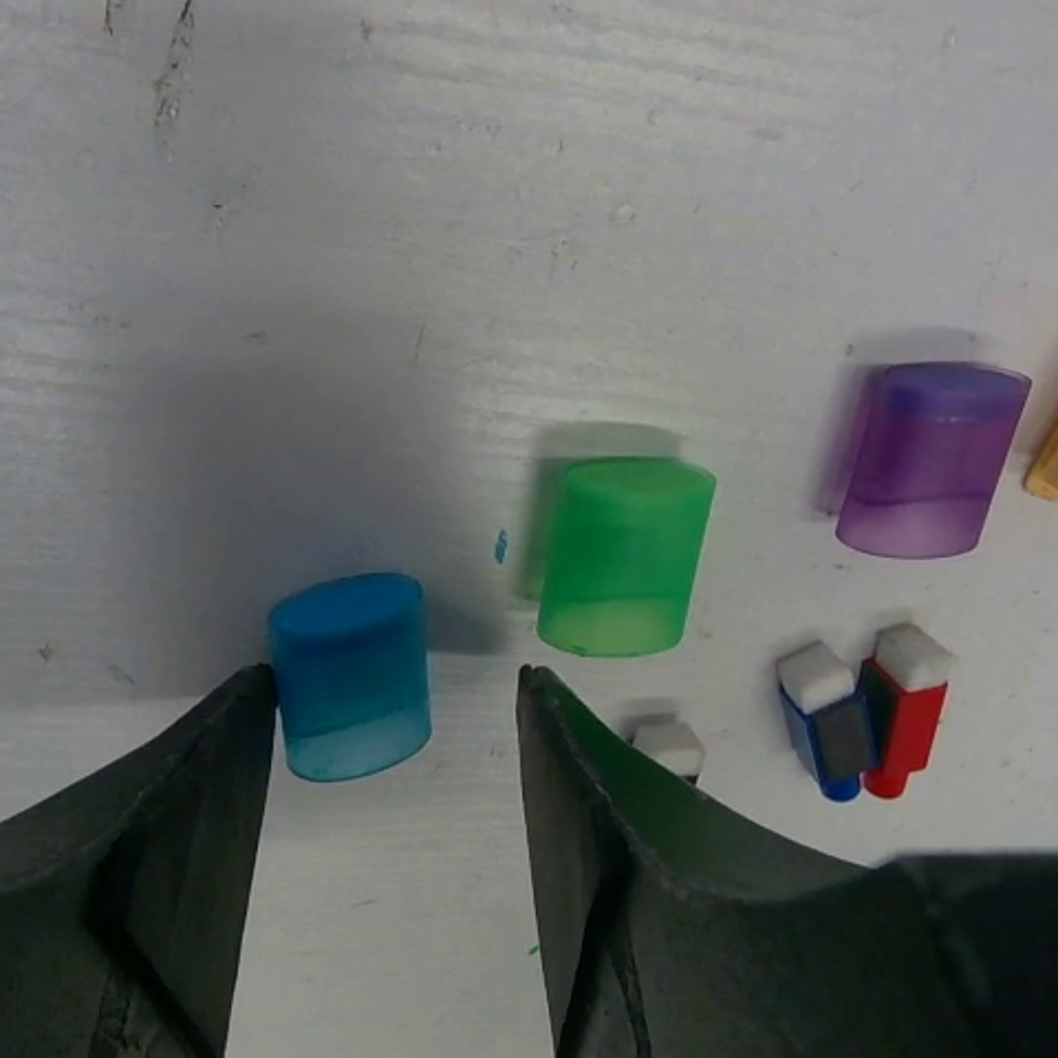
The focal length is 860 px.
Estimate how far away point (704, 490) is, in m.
0.136
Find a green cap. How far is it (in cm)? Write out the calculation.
Location: (624, 556)
Opposite edges: (596, 654), (635, 458)
Span in the image = √((635 - 596)² + (654 - 458)²) = 200 px
Actual span ≈ 3.3 cm
Depth = focal length × actual span / span in the image = 860 × 3.3 / 200 = 14.2 cm
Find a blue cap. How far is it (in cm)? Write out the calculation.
Location: (353, 673)
Opposite edges: (339, 580), (371, 774)
Span in the image = √((371 - 339)² + (774 - 580)²) = 197 px
Actual span ≈ 3.3 cm
Depth = focal length × actual span / span in the image = 860 × 3.3 / 197 = 14.4 cm
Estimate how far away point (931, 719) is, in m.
0.174
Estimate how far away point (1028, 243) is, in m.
0.138
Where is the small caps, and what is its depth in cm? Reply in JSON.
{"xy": [865, 710], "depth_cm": 17.0}
